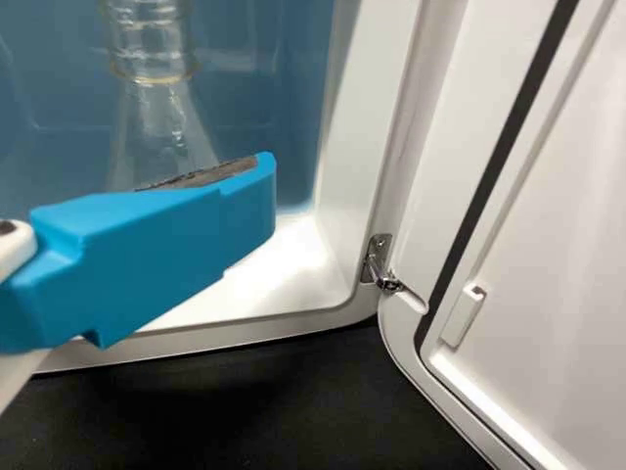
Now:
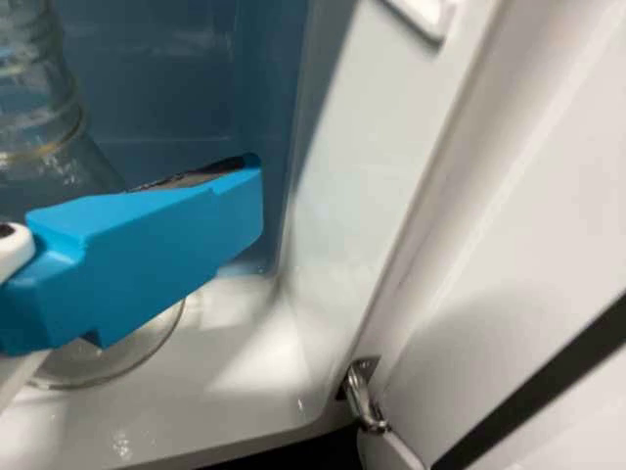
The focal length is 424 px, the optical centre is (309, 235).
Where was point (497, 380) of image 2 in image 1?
[460, 202]
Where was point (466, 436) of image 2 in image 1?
[447, 259]
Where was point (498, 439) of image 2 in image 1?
[466, 248]
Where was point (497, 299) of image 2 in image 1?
[455, 142]
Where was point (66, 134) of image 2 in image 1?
[184, 72]
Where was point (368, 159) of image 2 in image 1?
[374, 76]
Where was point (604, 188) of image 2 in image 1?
[497, 47]
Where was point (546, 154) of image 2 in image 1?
[469, 38]
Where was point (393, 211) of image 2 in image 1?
[390, 100]
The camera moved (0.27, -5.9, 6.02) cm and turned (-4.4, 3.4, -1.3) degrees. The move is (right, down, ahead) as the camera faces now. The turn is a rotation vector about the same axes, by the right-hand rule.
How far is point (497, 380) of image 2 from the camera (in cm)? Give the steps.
Same point in image 1: (460, 202)
Lens distortion: small
Without the rotation = (460, 202) rotated by (4.4, -3.4, 1.3) degrees = (434, 173)
Parallax in y = 173 − 380 = -207 px
Pixels from centre = 173 − 235 = -62 px
Depth = (focal length × move down − pixels from centre × move ahead) / parallax = (424 × (-5.9) − (-62) × 6.02) / (-207) = (-2501.6 − (-373.24)) / (-207) = -2128.36 / (-207) = 10.3 cm
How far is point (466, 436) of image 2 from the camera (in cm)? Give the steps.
Same point in image 1: (447, 259)
Lens distortion: small
Without the rotation = (447, 259) rotated by (4.4, -3.4, 1.3) degrees = (419, 229)
Parallax in y = 229 − 436 = -207 px
Pixels from centre = 229 − 235 = -6 px
Depth = (focal length × move down − pixels from centre × move ahead) / parallax = (424 × (-5.9) − (-6) × 6.02) / (-207) = (-2501.6 − (-36.12)) / (-207) = -2465.48 / (-207) = 11.9 cm
